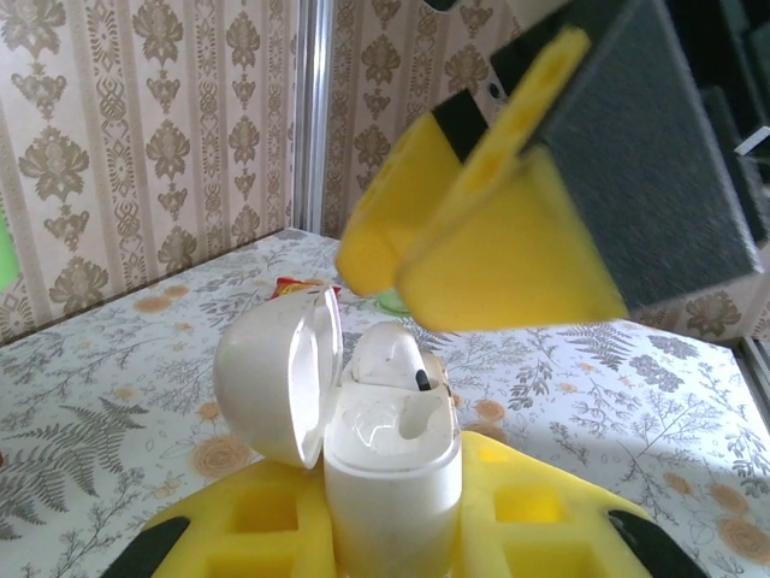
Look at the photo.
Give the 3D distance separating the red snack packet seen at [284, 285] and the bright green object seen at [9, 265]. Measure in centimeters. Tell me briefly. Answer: 38.8 cm or so.
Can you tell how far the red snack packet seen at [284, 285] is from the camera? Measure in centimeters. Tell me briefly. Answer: It's 60.3 cm away.
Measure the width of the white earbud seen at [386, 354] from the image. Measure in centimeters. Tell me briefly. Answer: 1.3 cm or so.
